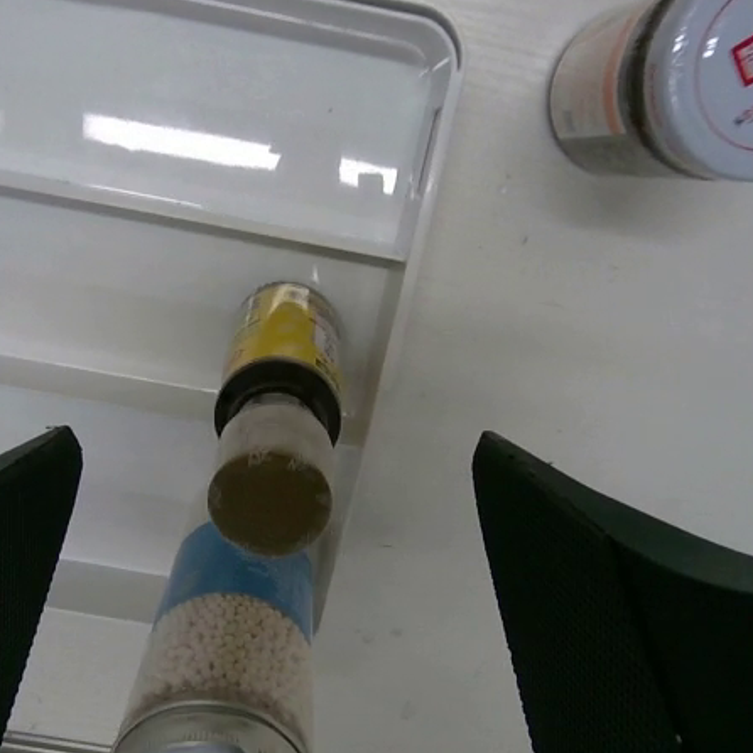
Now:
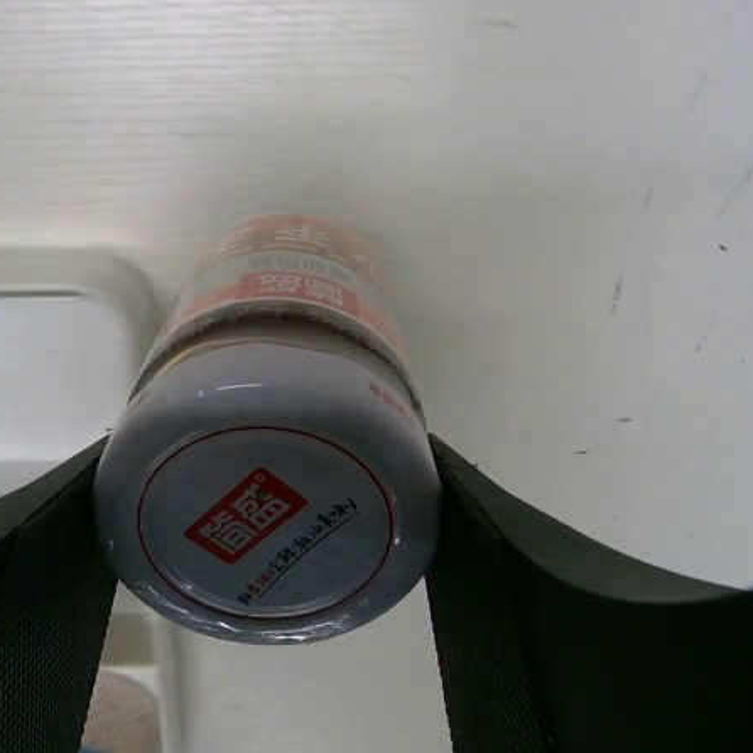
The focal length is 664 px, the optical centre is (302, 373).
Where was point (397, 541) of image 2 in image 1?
moved
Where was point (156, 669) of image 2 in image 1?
hidden
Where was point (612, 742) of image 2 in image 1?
on the gripper
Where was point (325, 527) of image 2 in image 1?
moved
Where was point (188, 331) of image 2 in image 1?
moved
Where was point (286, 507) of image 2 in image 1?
moved
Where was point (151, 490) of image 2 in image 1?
moved
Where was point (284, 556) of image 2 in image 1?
moved
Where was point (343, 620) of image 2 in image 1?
moved
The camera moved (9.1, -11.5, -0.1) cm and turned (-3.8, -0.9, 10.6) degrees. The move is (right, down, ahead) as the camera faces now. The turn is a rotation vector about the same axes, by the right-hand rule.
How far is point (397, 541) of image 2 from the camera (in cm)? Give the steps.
Match in image 1: it moved, so can't triangulate
Depth ≈ 11.4 cm
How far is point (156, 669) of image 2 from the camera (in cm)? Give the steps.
Match in image 1: hidden, so can't triangulate
Depth ≈ 31.7 cm
